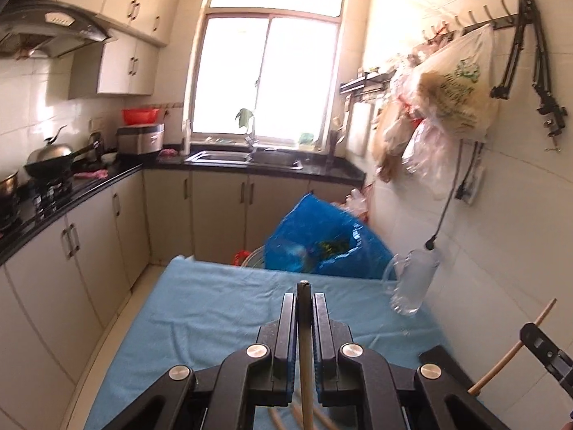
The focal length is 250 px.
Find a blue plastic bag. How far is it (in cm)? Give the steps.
Location: (323, 244)
Endpoints: (274, 229), (382, 241)
Apparent size = √((382 − 274)² + (241 − 229)²) = 109 px
Actual size ≈ 39.8 cm
Distance from the camera = focal length × actual size / apparent size = 250 × 39.8 / 109 = 91.3 cm
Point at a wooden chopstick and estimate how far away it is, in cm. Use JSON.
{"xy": [307, 392], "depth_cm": 11.1}
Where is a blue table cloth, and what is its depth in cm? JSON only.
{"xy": [208, 323], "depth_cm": 46.9}
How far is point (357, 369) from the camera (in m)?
0.073
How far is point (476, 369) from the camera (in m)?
0.485
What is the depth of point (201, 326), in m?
0.456
